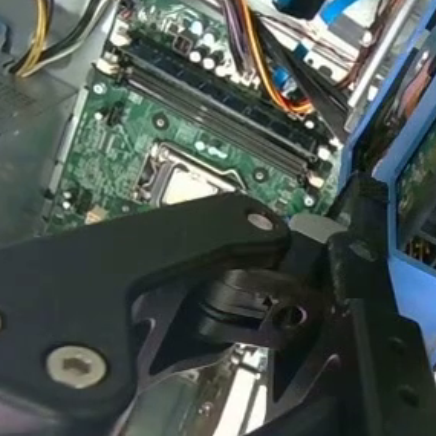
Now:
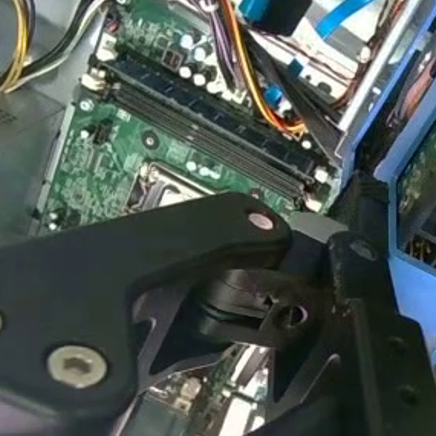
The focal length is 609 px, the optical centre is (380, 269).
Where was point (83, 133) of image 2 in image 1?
[96, 115]
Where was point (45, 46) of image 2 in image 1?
[60, 32]
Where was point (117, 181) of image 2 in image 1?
[128, 161]
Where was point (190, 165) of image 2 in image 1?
[198, 145]
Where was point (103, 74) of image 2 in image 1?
[116, 58]
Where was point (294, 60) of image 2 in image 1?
[299, 45]
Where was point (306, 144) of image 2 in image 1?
[309, 124]
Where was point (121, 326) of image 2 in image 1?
on the gripper
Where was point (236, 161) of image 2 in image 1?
[242, 141]
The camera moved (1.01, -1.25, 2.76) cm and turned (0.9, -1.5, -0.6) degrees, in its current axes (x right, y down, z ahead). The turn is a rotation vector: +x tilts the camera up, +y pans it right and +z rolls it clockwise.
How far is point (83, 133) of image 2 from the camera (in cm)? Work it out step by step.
Same point in image 1: (96, 115)
Lens distortion: small
With the camera's turn undone = (96, 115) rotated by (-0.9, 1.5, 0.6) degrees = (118, 124)
Parallax in x = 118 − 83 = 35 px
Pixels from centre = 118 − 380 = -262 px
Depth = (focal length × move right − pixels from centre × move ahead) / parallax = (609 × 1.01 − (-262) × 2.76) / 35 = (615.09 − (-723.12)) / 35 = 1338.21 / 35 = 38.2 cm
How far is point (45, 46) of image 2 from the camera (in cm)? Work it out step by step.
Same point in image 1: (60, 32)
Lens distortion: too large to triangulate
Depth by eye ≈ 36.9 cm
